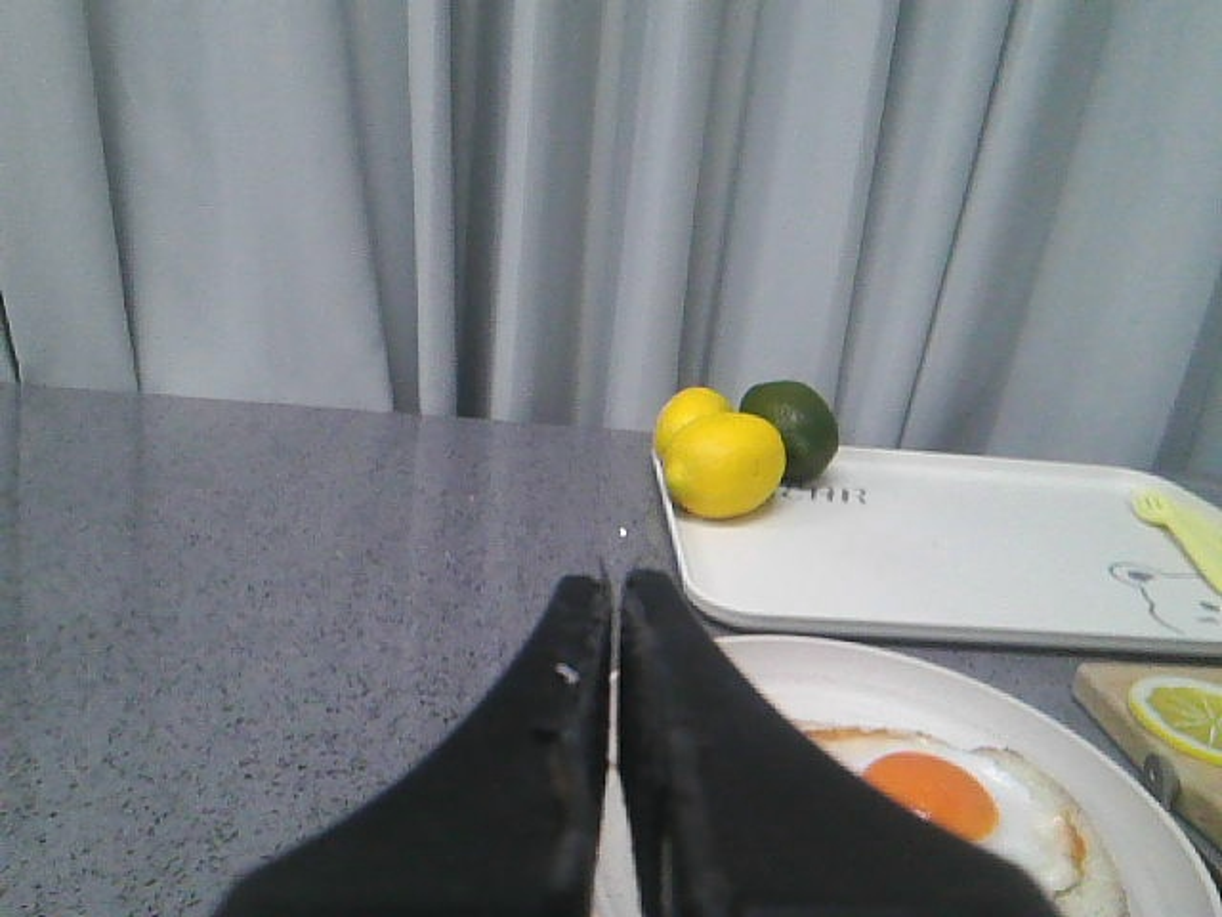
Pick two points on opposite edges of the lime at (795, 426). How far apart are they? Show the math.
True size ~ 7.0 cm
Opposite edges: (769, 383), (822, 469)
Apparent size = sqrt((822 - 769)**2 + (469 - 383)**2) = 101 px
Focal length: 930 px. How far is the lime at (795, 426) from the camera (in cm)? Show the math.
Distance = focal length * true size / apparent size = 930 * 7.0 / 101 = 64.5 cm
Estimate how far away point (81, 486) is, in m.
0.553
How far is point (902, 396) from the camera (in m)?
0.751
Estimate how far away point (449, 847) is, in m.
0.061
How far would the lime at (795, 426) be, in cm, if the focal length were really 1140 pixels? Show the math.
Distance = focal length * true size / apparent size = 1140 * 7.0 / 101 = 79.0 cm
